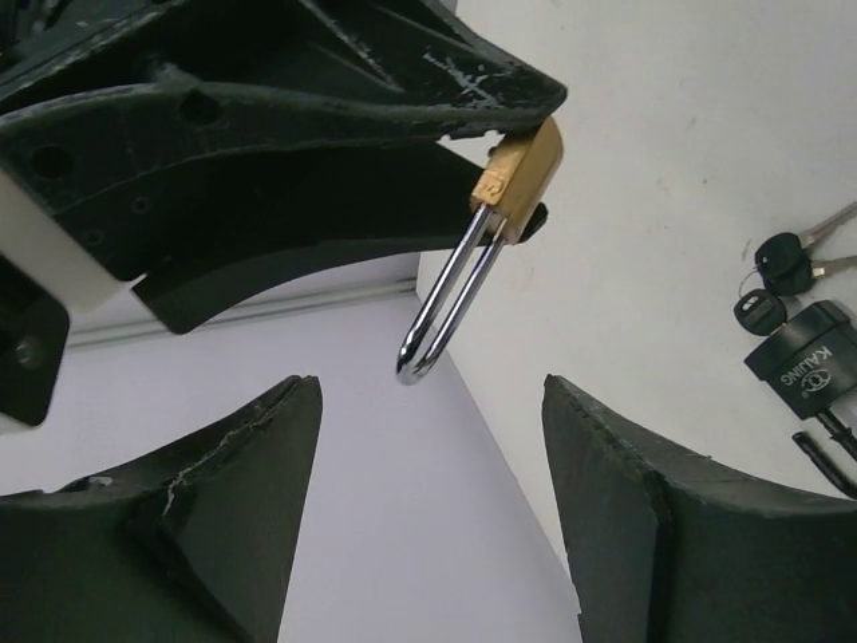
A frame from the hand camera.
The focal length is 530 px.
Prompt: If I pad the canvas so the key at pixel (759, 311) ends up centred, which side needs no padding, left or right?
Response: left

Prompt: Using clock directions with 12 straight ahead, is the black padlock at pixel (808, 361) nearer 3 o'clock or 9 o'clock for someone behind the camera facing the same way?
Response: 3 o'clock

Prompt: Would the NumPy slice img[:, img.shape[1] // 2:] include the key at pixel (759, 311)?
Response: yes

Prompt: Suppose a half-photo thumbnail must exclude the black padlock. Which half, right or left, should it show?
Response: left

